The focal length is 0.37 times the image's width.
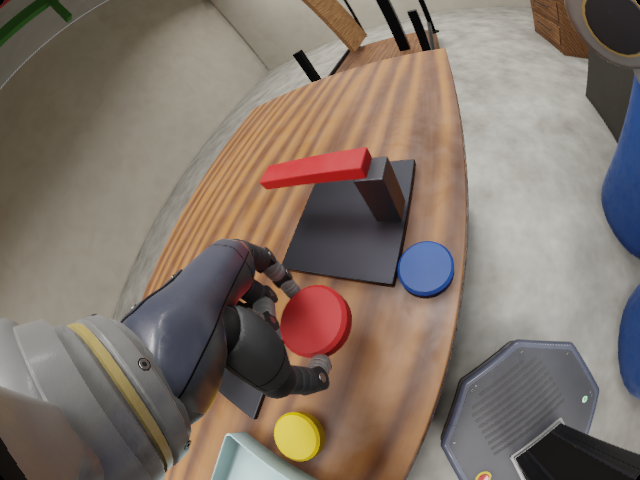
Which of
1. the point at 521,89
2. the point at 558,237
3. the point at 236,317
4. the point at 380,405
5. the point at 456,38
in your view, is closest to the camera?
the point at 236,317

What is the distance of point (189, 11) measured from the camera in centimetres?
323.0

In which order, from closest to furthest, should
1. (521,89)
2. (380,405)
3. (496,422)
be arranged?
(380,405)
(496,422)
(521,89)

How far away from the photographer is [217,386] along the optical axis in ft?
0.23

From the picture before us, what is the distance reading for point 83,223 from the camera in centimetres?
257.7

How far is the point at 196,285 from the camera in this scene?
0.280 ft

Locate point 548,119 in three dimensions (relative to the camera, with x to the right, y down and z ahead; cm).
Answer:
(148.9, -78.5, 89.9)

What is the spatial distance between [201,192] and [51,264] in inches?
166.58

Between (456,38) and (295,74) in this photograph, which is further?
(295,74)

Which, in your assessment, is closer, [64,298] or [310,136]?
[310,136]

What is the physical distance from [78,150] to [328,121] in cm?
462.1

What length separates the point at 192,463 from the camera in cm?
22.9

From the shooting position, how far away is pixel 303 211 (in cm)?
35.8

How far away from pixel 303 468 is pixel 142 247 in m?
4.55

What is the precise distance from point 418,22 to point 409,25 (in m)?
3.08

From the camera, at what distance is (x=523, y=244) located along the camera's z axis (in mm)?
776

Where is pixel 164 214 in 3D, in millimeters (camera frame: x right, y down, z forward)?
(-2668, -438, 3491)

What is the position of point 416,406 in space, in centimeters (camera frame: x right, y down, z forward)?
(8.8, 15.2, 16.9)

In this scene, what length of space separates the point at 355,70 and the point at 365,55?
2.43 m

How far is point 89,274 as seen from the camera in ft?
8.79

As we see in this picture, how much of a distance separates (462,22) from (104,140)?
6.22m

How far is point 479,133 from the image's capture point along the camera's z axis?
115.5 cm

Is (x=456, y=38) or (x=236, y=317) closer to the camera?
(x=236, y=317)
